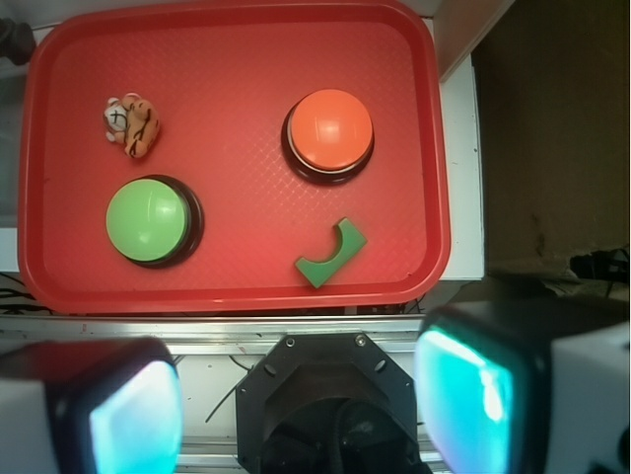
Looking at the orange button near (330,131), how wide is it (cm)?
7 centimetres
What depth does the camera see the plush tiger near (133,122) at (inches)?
11 inches
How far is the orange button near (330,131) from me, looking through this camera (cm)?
28 centimetres
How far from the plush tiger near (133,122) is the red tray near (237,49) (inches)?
5 inches
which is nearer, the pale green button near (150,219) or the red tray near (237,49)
the pale green button
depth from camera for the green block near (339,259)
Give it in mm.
293 millimetres
